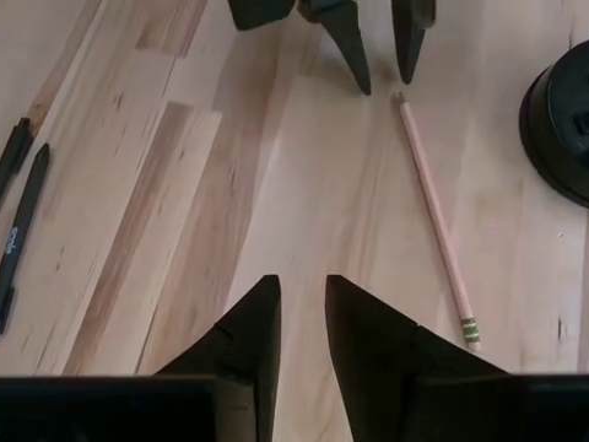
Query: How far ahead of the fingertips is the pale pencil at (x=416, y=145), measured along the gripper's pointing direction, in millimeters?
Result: 194mm
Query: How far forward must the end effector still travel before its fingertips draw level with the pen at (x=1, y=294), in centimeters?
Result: 13.0cm
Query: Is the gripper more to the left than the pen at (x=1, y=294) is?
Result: no
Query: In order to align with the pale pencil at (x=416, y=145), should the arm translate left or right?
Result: right
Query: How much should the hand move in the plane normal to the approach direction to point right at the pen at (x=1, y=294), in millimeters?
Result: left: 187mm / down: 80mm
